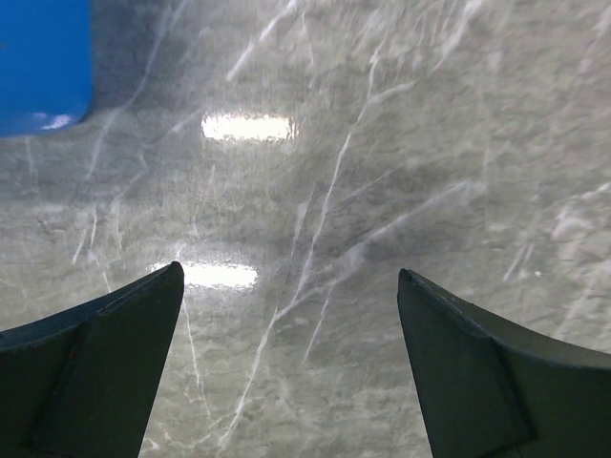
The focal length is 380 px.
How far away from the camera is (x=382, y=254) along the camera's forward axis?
237 millimetres

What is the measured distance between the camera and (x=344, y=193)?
0.23 m

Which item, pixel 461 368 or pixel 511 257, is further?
pixel 511 257

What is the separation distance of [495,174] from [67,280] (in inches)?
10.94

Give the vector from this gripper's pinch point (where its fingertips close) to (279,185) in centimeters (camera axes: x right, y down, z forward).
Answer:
(-0.9, -4.6, 7.9)

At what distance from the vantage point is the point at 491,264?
0.24m

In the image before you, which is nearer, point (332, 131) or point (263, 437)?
point (332, 131)

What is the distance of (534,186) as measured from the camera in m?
0.23

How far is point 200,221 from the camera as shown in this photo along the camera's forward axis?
0.760 feet

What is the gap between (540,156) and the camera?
8.94 inches

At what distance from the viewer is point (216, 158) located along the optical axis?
225 mm

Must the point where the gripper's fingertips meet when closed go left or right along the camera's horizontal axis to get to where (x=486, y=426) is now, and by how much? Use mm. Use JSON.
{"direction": "right", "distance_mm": 44}

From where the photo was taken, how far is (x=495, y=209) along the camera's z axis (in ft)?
0.76

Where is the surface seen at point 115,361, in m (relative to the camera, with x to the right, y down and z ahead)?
(-0.050, 0.034, 0.098)

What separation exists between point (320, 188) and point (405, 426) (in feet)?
0.58

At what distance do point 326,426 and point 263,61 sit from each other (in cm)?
24.2

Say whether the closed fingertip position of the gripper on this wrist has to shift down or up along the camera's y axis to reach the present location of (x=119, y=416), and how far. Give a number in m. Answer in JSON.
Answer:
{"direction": "down", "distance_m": 0.033}

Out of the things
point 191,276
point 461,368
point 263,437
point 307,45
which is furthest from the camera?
point 263,437

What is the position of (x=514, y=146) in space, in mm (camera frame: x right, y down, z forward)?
(128, -52, 226)

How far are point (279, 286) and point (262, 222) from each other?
0.04 m

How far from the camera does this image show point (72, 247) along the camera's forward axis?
0.23 metres

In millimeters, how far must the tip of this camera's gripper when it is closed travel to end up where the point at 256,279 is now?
94

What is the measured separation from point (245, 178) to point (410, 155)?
101 millimetres

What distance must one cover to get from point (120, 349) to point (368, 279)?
0.546 ft

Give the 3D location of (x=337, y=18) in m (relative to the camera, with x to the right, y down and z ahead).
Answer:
(0.019, -0.121, 0.211)

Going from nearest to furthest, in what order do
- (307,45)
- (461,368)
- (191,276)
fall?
(461,368) < (307,45) < (191,276)

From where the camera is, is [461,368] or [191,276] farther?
[191,276]
